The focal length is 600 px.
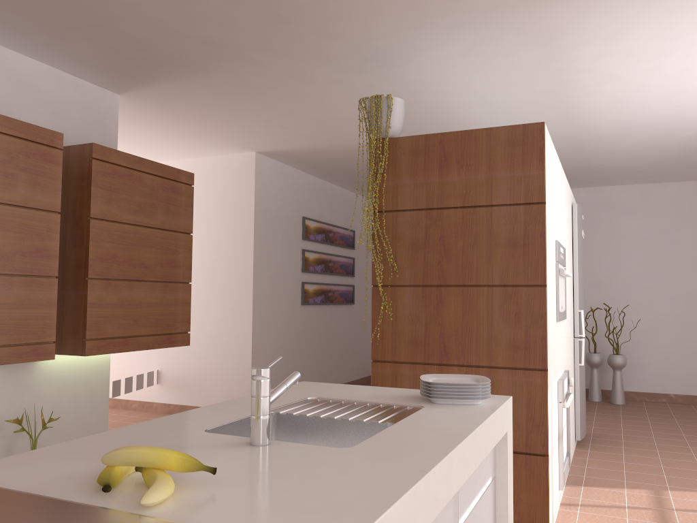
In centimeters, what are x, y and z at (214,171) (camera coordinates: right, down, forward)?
(-129, -86, 582)

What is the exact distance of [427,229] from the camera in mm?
3145

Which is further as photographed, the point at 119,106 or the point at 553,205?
the point at 119,106

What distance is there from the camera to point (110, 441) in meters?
1.38

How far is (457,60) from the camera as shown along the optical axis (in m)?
3.45

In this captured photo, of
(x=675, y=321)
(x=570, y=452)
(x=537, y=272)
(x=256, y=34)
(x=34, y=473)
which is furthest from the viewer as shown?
(x=675, y=321)

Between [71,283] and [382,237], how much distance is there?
1.77m

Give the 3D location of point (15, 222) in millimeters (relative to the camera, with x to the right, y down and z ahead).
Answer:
(-1633, -192, 2964)

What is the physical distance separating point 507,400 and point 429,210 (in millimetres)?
1360

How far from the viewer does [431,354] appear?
3.10 meters

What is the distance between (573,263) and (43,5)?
391cm

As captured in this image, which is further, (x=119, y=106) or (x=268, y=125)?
(x=268, y=125)

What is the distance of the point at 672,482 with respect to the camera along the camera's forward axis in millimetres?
3781

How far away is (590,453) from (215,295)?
11.4 ft

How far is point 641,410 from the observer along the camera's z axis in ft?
20.6

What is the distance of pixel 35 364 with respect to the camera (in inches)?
137

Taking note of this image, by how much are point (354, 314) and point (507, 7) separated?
531 cm

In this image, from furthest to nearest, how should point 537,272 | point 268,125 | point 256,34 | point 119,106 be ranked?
point 268,125, point 119,106, point 256,34, point 537,272

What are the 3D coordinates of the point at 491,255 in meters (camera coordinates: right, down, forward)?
(0.71, -0.03, 3.00)

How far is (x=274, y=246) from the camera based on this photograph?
5.94 metres

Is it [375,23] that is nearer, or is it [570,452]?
[375,23]

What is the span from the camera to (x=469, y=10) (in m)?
2.86

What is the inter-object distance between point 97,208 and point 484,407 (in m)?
2.54
